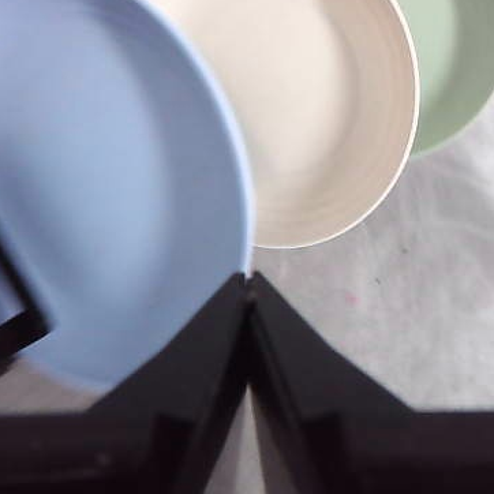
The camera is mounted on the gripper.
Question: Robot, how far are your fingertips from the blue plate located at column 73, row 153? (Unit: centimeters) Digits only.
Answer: 19.7

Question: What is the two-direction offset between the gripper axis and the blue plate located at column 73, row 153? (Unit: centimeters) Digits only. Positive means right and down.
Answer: -8.4, 2.7

